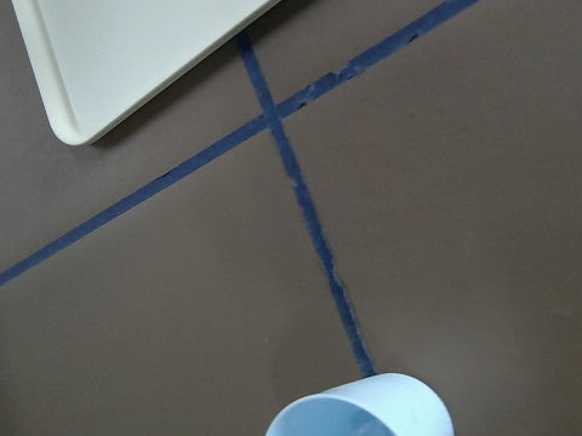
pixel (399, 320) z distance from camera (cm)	29.6
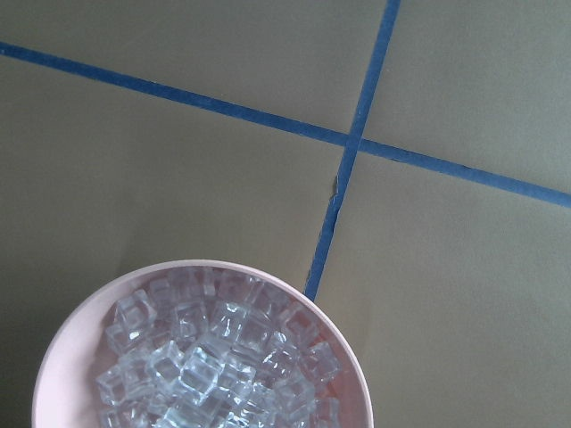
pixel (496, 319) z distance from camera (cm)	32.8
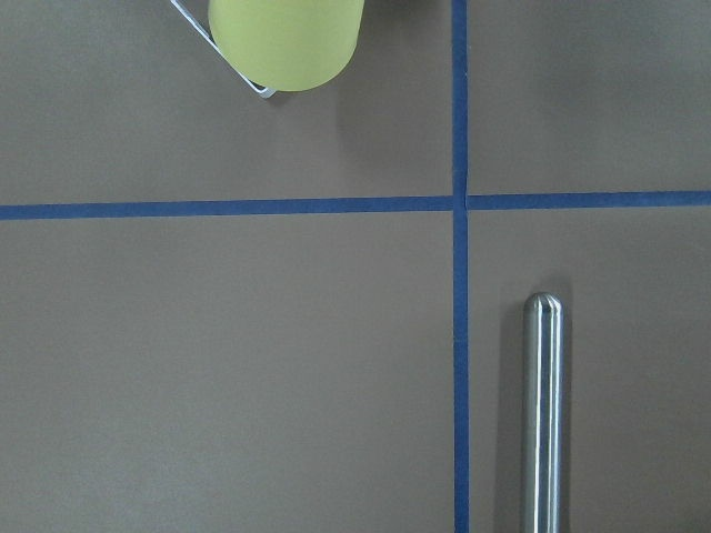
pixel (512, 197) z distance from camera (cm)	34.1
